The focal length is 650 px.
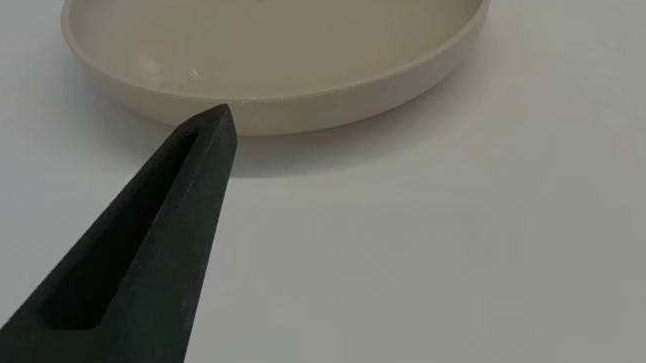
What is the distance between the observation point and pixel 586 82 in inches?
11.68

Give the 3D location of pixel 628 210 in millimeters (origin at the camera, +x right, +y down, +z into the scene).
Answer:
(118, 12, 234)

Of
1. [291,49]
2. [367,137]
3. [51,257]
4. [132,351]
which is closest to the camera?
[132,351]

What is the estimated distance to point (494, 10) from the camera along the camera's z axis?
1.167 ft

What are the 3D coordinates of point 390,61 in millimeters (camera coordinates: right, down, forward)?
(35, -60, 320)

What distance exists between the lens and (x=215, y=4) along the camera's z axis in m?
0.379

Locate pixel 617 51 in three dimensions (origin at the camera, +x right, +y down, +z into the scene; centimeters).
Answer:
(15.3, -6.8, 31.3)

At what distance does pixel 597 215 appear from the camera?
9.24 inches

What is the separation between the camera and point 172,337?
94 millimetres

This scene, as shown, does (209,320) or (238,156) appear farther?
(238,156)

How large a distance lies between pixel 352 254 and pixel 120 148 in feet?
0.401

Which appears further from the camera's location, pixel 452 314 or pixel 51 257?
pixel 51 257

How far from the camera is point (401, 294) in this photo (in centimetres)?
22.1

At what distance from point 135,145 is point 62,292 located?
0.724 feet

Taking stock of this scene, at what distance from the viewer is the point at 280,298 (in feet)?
0.744

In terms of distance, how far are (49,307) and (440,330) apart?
148 millimetres

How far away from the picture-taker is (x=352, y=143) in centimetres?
28.3

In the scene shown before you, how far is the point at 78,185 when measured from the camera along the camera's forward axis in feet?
0.925

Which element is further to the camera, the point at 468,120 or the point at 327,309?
the point at 468,120

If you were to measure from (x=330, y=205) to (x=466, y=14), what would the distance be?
136 millimetres

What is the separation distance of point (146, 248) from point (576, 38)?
0.978ft

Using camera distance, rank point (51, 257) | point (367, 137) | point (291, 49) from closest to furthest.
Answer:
point (51, 257)
point (367, 137)
point (291, 49)

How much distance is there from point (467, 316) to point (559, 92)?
0.450 ft
